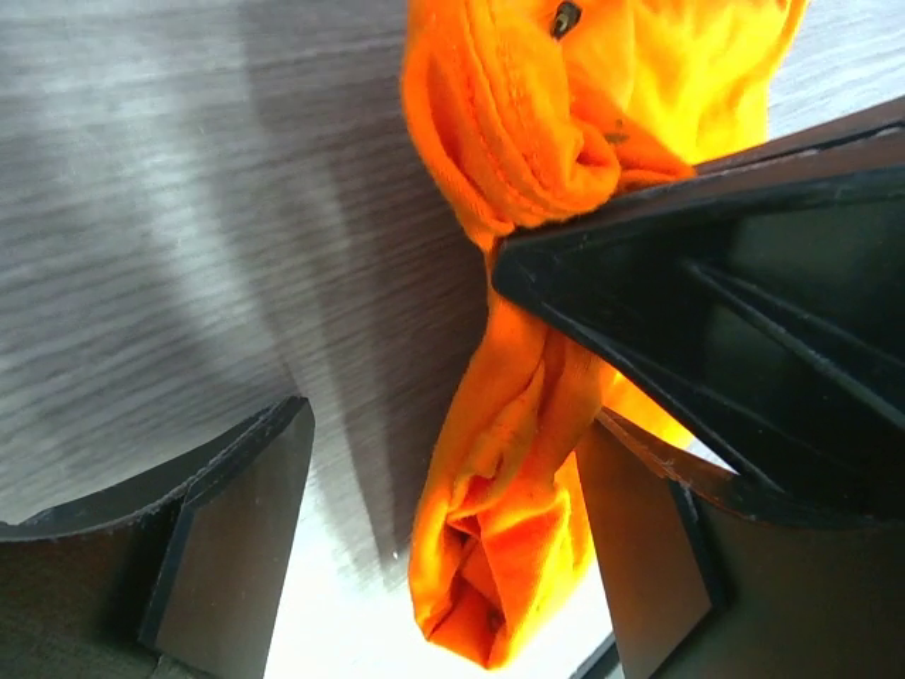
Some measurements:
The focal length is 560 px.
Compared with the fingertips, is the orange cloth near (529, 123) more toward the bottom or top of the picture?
top
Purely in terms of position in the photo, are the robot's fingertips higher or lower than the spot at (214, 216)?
lower
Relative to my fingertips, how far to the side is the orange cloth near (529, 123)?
right by 14 mm
